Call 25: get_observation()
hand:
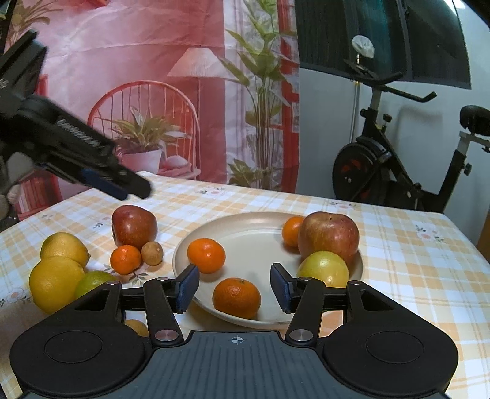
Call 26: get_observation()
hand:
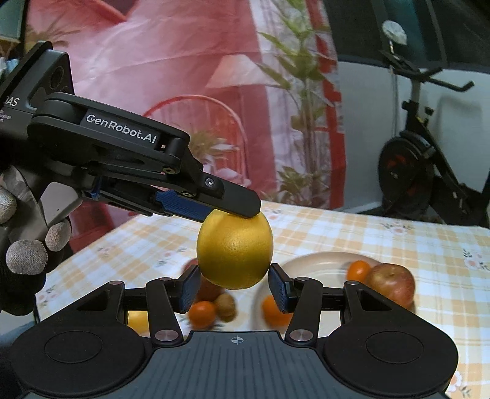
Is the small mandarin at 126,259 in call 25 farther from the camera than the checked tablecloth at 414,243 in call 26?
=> No.
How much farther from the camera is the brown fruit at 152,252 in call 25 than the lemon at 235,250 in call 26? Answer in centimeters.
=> 11.3
